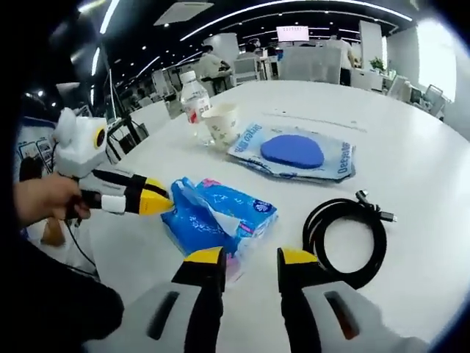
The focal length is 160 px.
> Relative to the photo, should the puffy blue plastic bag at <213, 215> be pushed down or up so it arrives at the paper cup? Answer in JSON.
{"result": "up"}
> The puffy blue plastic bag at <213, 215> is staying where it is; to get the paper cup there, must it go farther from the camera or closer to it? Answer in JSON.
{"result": "closer"}
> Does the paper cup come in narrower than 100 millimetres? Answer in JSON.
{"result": true}
